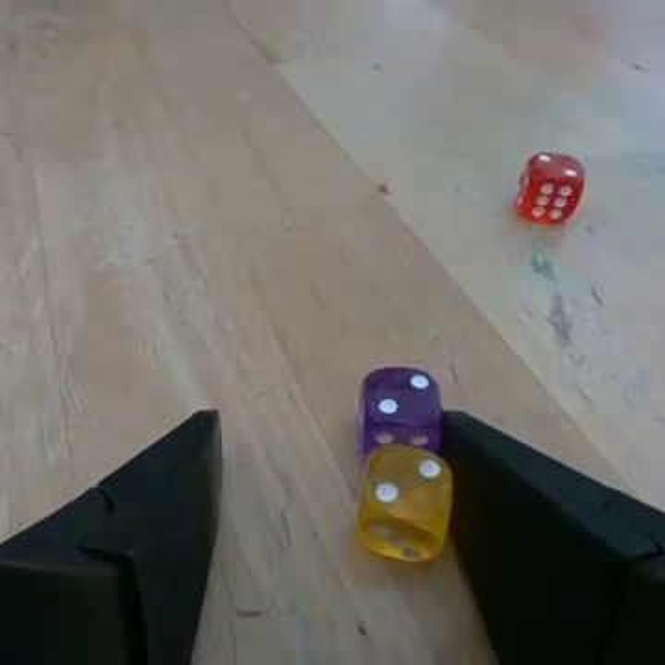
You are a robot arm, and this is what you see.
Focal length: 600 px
<question>Relative position in the image: is the tiny yellow die located at (407, 503) right or left of the tiny red die located at (549, 189)?</question>
<answer>left</answer>
<question>Look at the tiny red die located at (549, 189): is the tiny purple die located at (401, 407) to its left or its right in the photo?</question>
<answer>left</answer>
<question>Does moving the tiny purple die located at (401, 407) to where the tiny red die located at (549, 189) is mean moving it farther from the camera or closer to the camera?</question>
<answer>farther</answer>
<question>To drag the tiny yellow die located at (407, 503) across to the tiny red die located at (549, 189), does it go up or down in the image?</question>
<answer>up</answer>
<question>When the tiny red die located at (549, 189) is the comparison point, does the tiny yellow die located at (407, 503) sit closer to the camera or farther from it?</question>
<answer>closer</answer>
